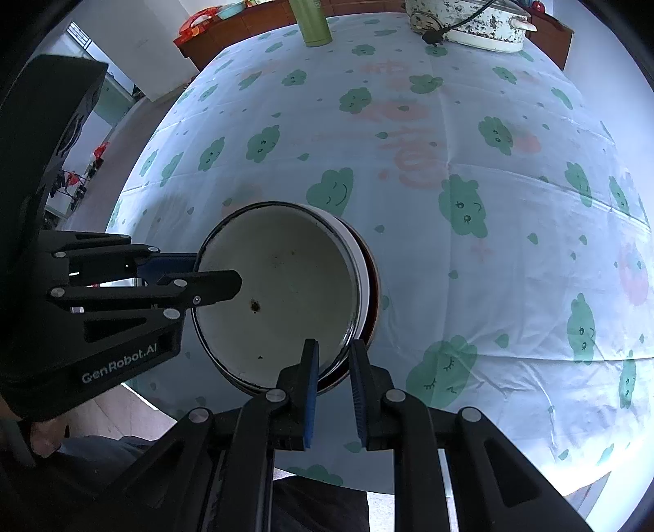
The estimated depth of point column 237, row 253 from the camera is 15.7 cm.
The bowl seen at column 282, row 295 lies at roughly 16.8 cm from the camera.
Measured point to point, point column 483, row 294 and point column 483, row 359 are 5.2 cm apart.
In this image, the depth of point column 520, row 218 is roughly 17.9 cm.
The estimated depth of point column 401, row 173 from the camera is 22.0 cm.
Weighing point column 150, row 350 against point column 477, row 400 for camera distance, the nearer is point column 150, row 350.
The range from the camera to point column 483, row 359 is 16.2 cm.
